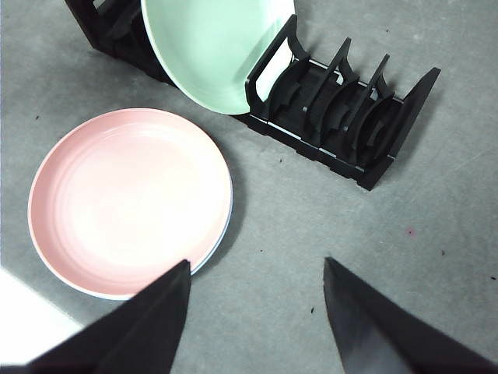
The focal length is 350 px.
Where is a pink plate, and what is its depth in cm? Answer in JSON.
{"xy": [128, 199], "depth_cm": 38.4}
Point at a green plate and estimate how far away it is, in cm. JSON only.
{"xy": [214, 47], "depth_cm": 38.6}
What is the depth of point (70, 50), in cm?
46.6
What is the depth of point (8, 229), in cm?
38.0
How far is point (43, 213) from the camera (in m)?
0.356
